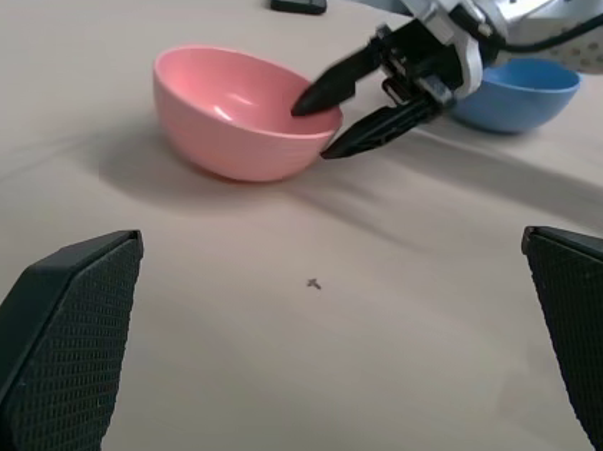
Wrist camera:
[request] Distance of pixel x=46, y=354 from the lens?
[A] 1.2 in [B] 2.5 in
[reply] B
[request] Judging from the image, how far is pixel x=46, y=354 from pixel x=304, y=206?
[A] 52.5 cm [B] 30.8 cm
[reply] B
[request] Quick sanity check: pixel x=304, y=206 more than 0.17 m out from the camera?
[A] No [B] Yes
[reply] B
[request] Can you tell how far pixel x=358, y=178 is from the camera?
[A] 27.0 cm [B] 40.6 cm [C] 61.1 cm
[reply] B
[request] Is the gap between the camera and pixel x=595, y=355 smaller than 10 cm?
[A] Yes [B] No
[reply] A
